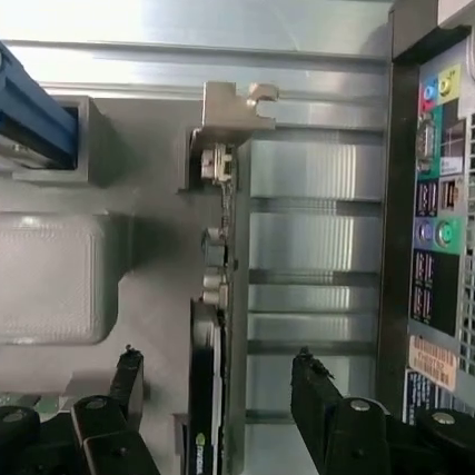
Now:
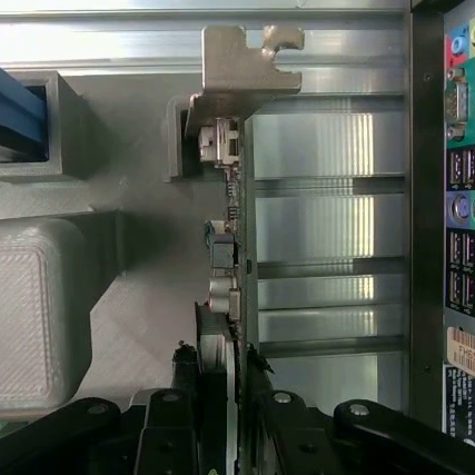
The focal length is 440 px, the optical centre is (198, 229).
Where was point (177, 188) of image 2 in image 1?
[182, 199]
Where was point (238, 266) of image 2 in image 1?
[227, 265]
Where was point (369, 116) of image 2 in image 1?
[354, 147]
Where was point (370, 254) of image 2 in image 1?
[348, 268]
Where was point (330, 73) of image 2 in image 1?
[322, 108]
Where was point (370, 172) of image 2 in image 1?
[352, 197]
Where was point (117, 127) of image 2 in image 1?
[133, 143]
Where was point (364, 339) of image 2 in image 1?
[338, 343]
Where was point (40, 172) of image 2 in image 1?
[69, 179]
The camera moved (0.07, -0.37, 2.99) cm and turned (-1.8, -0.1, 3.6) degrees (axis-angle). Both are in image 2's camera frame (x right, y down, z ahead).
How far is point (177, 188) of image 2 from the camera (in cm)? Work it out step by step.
In image 1: (182, 199)
Lens distortion: small
Corrected for the turn = (182, 199) rotated by (1.8, 0.1, -3.6) degrees = (180, 186)
Shift in x = 180 - 177 = 3 px, too small to triangulate
Estimated depth: about 20.7 cm
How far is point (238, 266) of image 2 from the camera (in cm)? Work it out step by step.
In image 1: (227, 265)
Lens distortion: small
Corrected for the turn = (227, 265) rotated by (1.8, 0.1, -3.6) degrees = (229, 249)
Shift in y = 249 - 266 = -17 px
Pixels from centre = 249 - 229 = 20 px
Depth = (focal length * move down - pixels from centre * move ahead) / shift = (440 * (-0.37) - 20 * 2.99) / (-17) = (-162.8 - 59.8) / (-17) = -222.6 / (-17) = 13.1 cm
